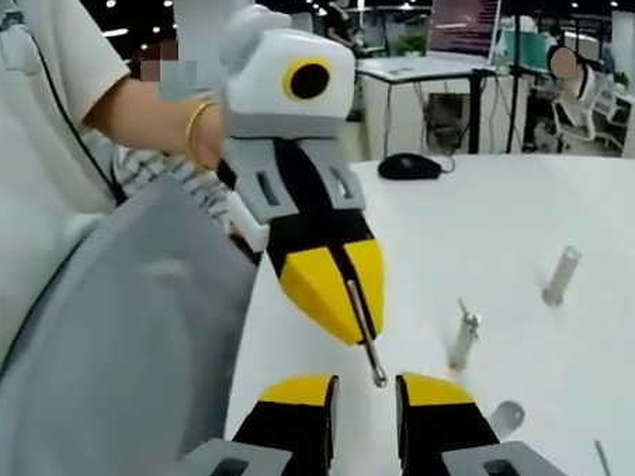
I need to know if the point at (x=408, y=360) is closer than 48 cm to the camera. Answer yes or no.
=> Yes
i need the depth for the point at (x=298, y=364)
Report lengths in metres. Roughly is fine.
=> 0.25 m
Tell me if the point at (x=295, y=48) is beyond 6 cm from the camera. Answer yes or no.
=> Yes
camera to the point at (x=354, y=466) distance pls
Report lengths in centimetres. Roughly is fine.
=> 17 cm
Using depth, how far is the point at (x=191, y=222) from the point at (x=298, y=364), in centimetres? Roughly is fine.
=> 19 cm
